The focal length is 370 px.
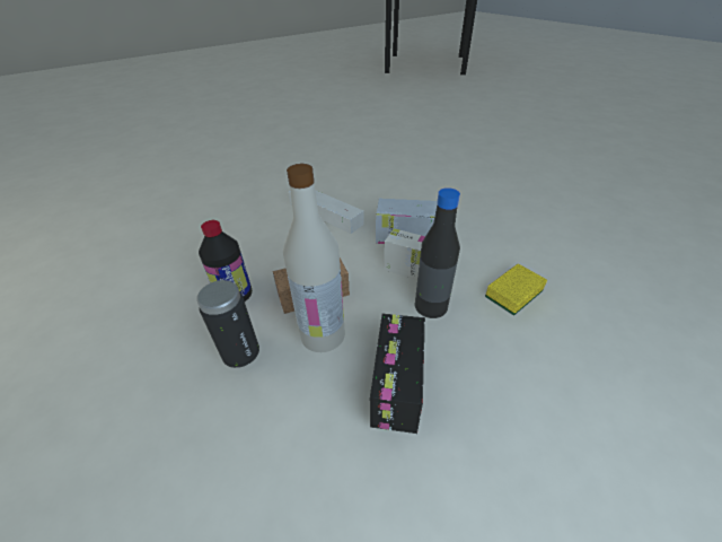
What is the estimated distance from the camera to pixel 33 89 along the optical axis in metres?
1.765

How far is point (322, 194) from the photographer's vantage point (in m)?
0.891

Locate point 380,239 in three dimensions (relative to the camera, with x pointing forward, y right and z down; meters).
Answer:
(0.797, 0.043, -0.068)

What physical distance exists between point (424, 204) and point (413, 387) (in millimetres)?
441

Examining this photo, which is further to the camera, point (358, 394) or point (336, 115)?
point (336, 115)

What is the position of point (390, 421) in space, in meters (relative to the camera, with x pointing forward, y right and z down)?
(0.479, 0.039, 0.198)

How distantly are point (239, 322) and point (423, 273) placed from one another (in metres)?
0.290

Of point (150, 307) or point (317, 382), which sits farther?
point (150, 307)

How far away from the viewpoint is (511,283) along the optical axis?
660 mm

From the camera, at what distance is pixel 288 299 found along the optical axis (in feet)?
2.091

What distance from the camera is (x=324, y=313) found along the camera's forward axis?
0.533 metres

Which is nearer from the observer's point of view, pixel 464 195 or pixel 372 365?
pixel 372 365

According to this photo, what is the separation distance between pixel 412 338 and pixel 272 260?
0.384 meters

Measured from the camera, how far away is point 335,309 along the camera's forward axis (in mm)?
544

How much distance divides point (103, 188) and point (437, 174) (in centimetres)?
93.8

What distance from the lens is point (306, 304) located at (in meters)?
0.519

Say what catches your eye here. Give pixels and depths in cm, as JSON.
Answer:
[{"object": "box", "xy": [404, 217], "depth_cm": 75.1}, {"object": "sponge", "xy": [516, 288], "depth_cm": 65.1}, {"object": "bottle", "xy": [223, 258], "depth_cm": 60.3}]

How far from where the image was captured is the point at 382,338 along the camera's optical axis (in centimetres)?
51.3
